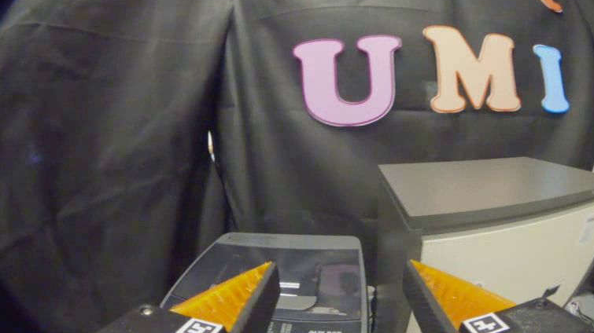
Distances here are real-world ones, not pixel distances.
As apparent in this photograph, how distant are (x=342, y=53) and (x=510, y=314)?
58.1 cm

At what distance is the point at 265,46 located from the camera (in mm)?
540

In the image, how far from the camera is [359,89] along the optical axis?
0.523 meters

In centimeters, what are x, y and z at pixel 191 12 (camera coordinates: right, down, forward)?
(-31.0, -46.2, 52.9)

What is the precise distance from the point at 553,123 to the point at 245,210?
90.3cm

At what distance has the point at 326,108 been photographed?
53.8 centimetres

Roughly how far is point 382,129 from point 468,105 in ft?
0.740

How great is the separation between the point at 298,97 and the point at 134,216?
0.482m

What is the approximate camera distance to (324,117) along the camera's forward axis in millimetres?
541

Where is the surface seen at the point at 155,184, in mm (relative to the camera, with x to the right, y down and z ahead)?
(-337, 48, 543)

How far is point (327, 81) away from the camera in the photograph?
52.8cm

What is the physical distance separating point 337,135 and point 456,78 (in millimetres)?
326

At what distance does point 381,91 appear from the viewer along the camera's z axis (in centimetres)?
51.2

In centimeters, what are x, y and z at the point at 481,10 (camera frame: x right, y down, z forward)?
(46.9, -49.5, 43.2)

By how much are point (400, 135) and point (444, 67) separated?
0.714ft

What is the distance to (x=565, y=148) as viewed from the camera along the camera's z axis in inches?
17.77

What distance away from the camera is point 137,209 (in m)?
0.496

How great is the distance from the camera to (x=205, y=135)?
0.629 m
